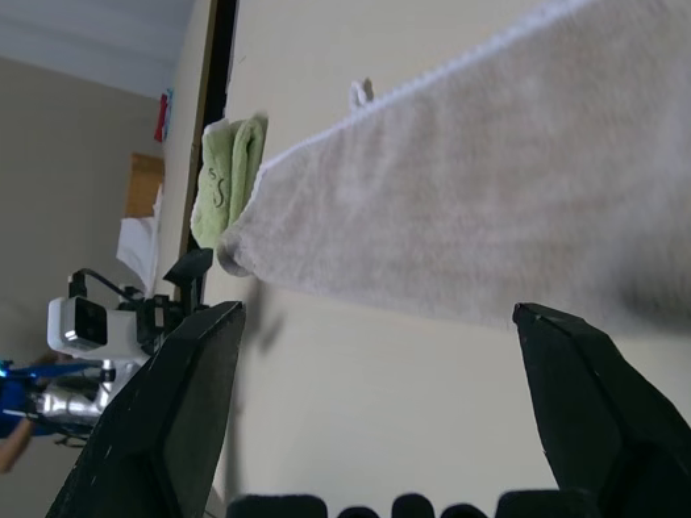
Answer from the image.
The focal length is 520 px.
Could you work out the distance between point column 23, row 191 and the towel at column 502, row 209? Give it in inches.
100.9 inches
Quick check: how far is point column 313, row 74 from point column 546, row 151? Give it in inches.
15.0 inches
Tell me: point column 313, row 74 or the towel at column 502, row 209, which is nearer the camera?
the towel at column 502, row 209
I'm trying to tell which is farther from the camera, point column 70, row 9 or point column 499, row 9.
point column 70, row 9
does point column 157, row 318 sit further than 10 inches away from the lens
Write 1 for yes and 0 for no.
1
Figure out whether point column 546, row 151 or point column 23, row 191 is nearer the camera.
point column 546, row 151
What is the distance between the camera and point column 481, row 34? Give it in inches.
10.4 inches
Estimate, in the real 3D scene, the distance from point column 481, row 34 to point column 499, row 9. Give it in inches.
0.6 inches
